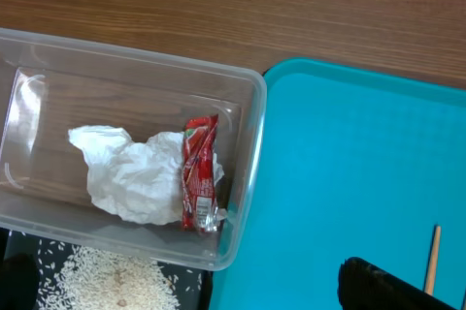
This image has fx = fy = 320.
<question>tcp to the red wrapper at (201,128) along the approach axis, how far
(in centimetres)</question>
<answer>26.7 centimetres</answer>
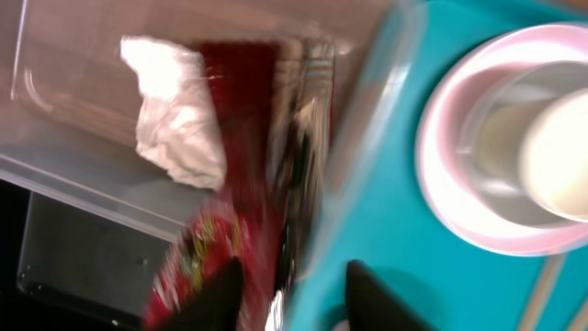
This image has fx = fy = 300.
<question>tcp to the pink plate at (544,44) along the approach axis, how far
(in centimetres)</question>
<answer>17.7 centimetres</answer>
